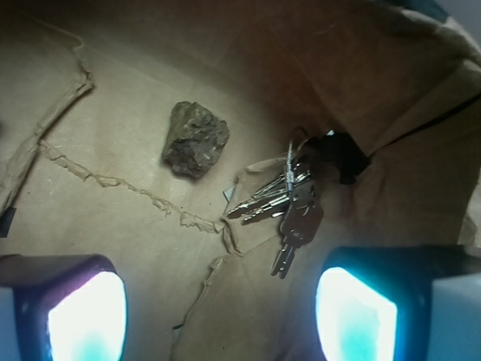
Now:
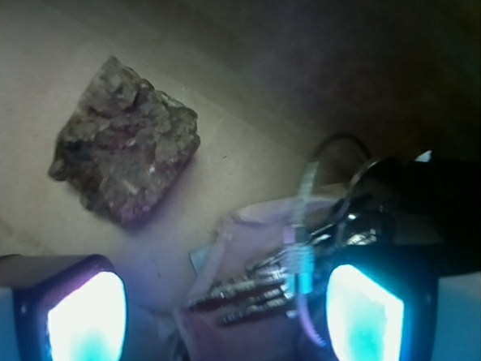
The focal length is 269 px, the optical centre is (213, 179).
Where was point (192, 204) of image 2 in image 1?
[221, 167]
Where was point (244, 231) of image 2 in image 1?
[248, 176]
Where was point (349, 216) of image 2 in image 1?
[296, 164]
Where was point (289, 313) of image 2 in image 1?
[274, 215]
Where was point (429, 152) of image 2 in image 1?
[332, 131]
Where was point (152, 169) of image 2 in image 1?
[214, 148]
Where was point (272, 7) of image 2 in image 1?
[251, 66]
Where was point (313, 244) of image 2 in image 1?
[281, 180]
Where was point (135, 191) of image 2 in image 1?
[208, 158]
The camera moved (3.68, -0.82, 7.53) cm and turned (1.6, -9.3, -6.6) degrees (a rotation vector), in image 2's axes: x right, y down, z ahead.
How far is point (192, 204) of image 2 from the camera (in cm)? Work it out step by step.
Match in image 1: (221, 167)
Lens distortion: small
With the camera's turn undone = (221, 167) rotated by (-1.6, 9.3, 6.6) degrees = (266, 178)
Parallax in x = 266 - 192 = 74 px
Pixels from centre = 266 - 213 = 53 px
Depth = (focal length * move right - pixels from centre * move ahead) / parallax = (269 * 3.68 - 53 * 7.53) / 74 = (989.92 - 399.09) / 74 = 590.83 / 74 = 8.0 cm
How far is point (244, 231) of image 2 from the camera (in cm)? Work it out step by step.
Match in image 1: (248, 176)
Lens distortion: small
With the camera's turn undone = (248, 176) rotated by (-1.6, 9.3, 6.6) degrees = (293, 190)
Parallax in x = 293 - 244 = 49 px
Pixels from centre = 293 - 213 = 80 px
Depth = (focal length * move right - pixels from centre * move ahead) / parallax = (269 * 3.68 - 80 * 7.53) / 49 = (989.92 - 602.4) / 49 = 387.52 / 49 = 7.9 cm
